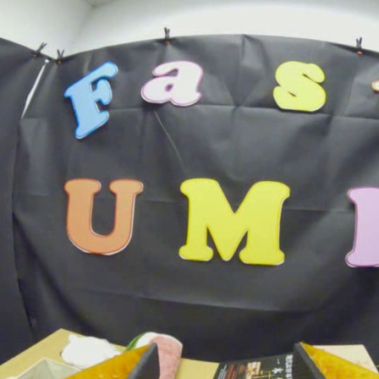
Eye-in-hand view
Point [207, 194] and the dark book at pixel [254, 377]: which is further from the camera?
Point [207, 194].
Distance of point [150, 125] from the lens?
~1008 mm.
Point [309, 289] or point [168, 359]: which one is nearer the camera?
Point [168, 359].
